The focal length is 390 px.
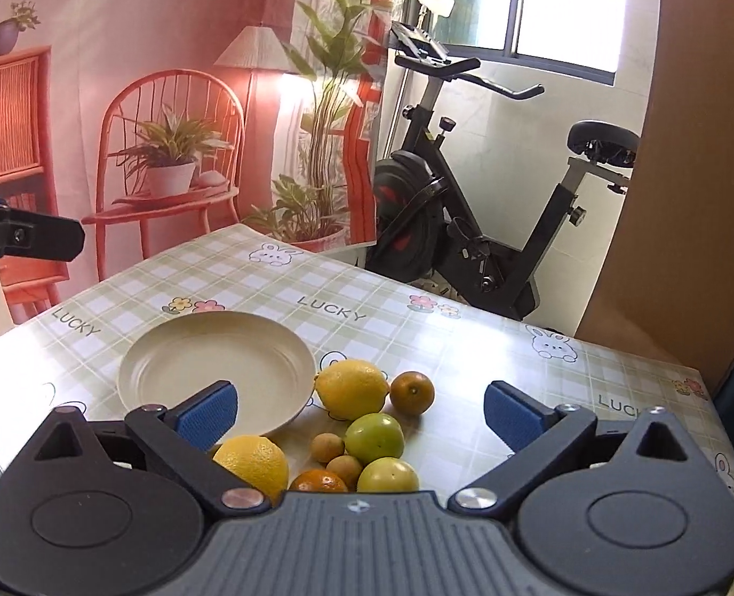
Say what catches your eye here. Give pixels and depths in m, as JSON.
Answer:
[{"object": "fruits", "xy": [356, 429], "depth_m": 0.304}]

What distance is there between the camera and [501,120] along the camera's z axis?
4.247 feet

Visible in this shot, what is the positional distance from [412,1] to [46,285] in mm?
1785

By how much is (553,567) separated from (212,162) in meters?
1.096

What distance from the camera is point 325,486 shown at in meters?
0.251

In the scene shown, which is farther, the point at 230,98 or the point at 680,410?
the point at 230,98

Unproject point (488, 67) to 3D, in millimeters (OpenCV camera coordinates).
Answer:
(458, -851, 1252)

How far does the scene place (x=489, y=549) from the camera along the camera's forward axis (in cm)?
4.4

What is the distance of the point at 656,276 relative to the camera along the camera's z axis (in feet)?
1.783

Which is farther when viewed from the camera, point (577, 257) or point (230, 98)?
point (577, 257)

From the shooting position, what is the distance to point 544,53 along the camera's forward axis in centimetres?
122.4

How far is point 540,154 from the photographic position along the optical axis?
1.219 meters

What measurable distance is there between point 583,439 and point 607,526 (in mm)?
32

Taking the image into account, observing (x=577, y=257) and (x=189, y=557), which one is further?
(x=577, y=257)

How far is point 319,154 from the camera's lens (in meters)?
1.225

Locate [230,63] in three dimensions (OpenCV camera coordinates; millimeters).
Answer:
(-345, -597, 845)

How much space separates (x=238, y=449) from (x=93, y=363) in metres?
0.229

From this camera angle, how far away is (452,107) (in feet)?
4.651
